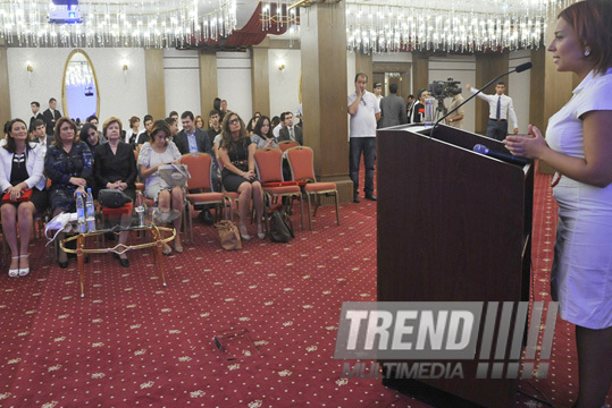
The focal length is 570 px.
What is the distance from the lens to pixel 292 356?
3108 mm

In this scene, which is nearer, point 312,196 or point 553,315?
point 553,315

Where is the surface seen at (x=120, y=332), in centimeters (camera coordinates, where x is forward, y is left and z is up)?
(358, 117, -81)

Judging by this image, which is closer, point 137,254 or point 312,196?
point 137,254

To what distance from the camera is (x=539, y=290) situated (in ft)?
13.3

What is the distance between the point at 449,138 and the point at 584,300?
90 cm

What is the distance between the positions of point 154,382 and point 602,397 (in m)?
1.98

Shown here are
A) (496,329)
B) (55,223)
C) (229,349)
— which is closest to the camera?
(496,329)

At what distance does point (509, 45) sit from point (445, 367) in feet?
51.4

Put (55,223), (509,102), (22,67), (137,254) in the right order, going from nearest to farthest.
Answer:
(55,223), (137,254), (509,102), (22,67)

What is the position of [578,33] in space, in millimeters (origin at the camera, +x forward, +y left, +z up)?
(1928, -897, 562)

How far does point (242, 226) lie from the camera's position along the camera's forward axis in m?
6.21

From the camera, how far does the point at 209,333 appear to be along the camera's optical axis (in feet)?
11.5

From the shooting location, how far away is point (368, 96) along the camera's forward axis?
8184mm

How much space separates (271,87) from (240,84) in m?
0.92

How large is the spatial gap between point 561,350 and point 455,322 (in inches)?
44.6

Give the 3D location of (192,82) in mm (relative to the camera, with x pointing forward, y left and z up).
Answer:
(15560, 3073, 3299)

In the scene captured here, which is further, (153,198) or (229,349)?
(153,198)

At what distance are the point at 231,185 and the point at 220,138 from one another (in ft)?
4.48

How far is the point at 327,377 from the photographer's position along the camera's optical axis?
9.27 ft

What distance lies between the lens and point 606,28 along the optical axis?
188 centimetres

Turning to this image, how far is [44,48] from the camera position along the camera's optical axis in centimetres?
1395

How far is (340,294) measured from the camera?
4.18m
